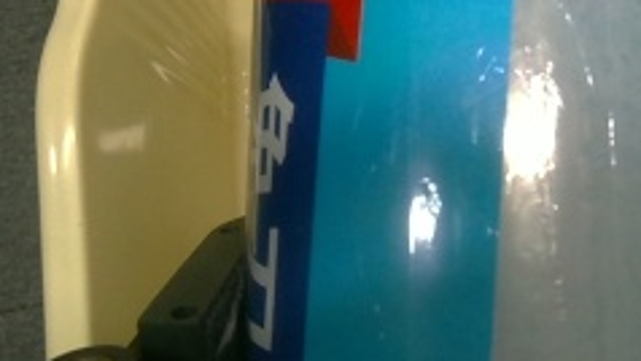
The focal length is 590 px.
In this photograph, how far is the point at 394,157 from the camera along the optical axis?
6.6 centimetres

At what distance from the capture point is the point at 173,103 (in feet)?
0.68

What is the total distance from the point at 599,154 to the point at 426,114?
0.02 meters

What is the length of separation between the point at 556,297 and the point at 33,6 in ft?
4.29

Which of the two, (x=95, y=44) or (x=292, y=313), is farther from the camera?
(x=95, y=44)

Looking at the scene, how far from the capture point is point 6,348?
1151mm

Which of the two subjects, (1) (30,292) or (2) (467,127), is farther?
(1) (30,292)

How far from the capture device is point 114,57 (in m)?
0.17

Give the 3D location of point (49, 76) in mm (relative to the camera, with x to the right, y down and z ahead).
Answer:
(-63, -24, 147)

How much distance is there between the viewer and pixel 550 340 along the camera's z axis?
0.203 feet

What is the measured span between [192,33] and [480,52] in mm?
195

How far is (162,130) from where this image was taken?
194 mm

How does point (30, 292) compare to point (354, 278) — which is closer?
point (354, 278)

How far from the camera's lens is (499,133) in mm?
64

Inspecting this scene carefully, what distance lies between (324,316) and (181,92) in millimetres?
165

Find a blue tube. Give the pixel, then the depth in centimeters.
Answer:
(467,216), 6.4 centimeters

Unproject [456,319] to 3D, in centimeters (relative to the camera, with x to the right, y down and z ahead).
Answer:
(1.5, 1.5, 6.3)

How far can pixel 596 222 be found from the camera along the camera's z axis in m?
0.06
